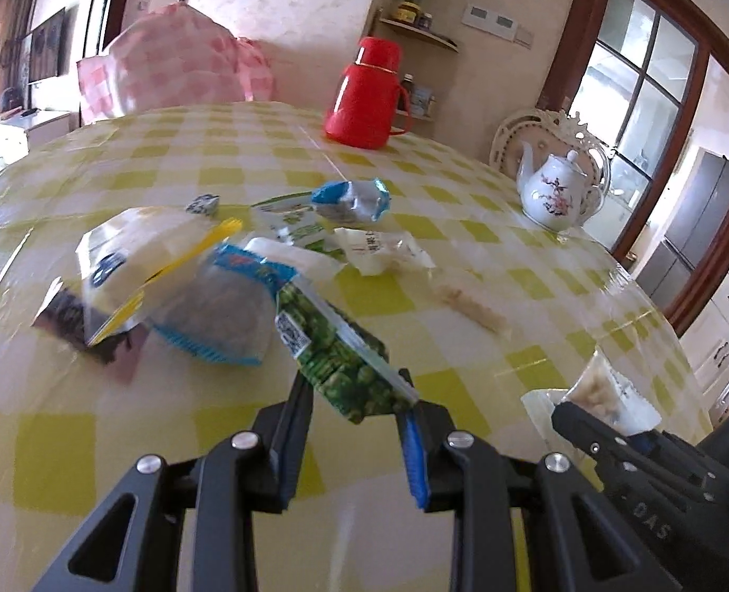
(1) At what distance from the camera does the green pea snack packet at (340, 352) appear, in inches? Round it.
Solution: 4
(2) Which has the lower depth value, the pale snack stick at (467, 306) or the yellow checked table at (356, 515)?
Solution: yellow checked table
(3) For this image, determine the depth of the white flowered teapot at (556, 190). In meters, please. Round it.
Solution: 0.51
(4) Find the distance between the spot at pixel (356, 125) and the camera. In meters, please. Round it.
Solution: 0.57
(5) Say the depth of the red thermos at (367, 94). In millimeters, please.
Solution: 539
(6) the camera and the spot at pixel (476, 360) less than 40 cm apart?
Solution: yes
